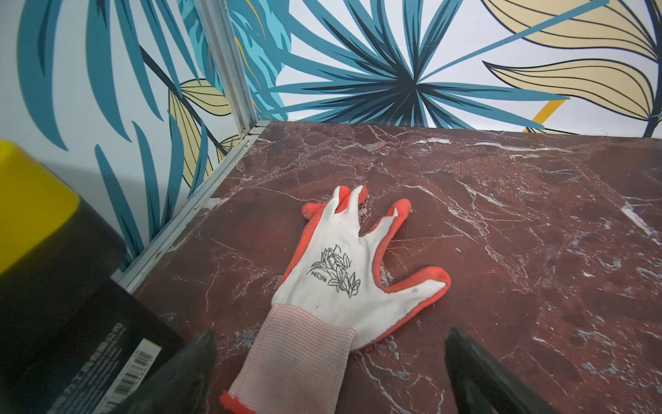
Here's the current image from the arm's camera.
Relative to the spot at (x=332, y=227), the spot at (x=232, y=16) is further back by 160 millimeters.
The z-distance from the camera to the spot at (x=409, y=100) is 394 millimeters.
From the camera's viewpoint, the farther of the spot at (x=584, y=50) and the spot at (x=432, y=299) is the spot at (x=584, y=50).
Looking through the camera, the spot at (x=550, y=15) is about 296 millimeters away.
